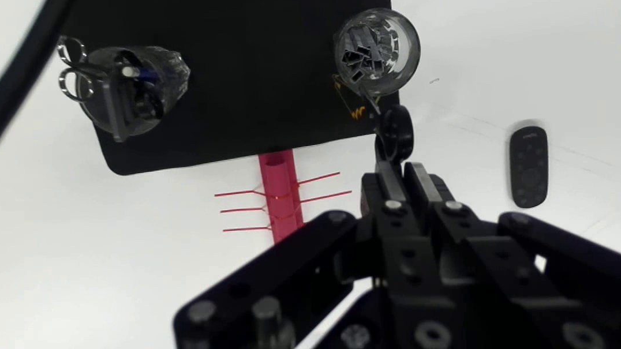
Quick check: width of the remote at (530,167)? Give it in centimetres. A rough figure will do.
My estimate is 5 cm.
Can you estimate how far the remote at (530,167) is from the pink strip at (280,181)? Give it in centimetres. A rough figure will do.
Just about 33 cm.
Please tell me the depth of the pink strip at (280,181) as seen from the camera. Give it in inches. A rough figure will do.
About 20 in.
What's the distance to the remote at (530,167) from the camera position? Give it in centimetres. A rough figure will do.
57 cm or so.
